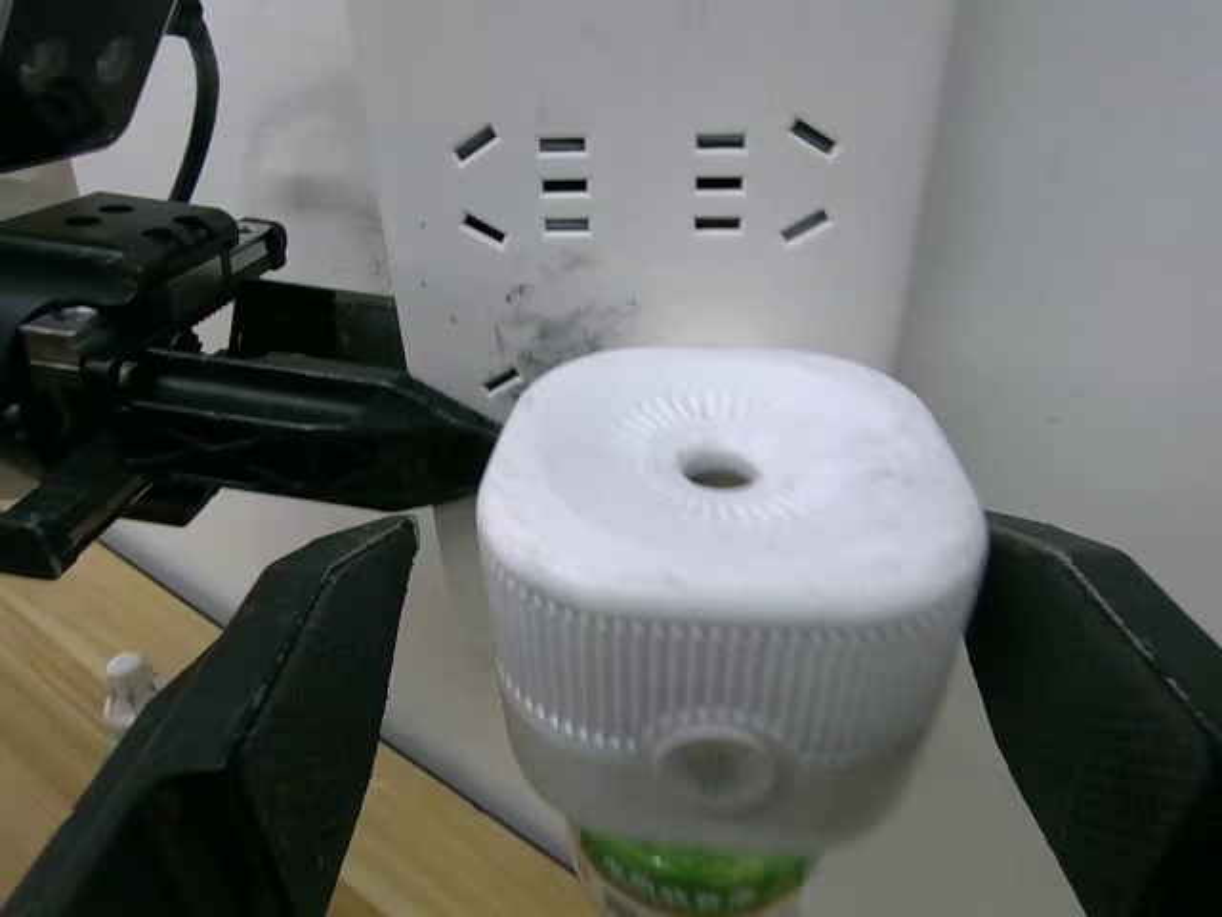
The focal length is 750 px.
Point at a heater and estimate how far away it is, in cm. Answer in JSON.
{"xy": [728, 575], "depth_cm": 7.2}
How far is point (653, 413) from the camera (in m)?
0.10
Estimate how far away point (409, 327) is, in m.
0.13
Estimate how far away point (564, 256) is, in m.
0.12
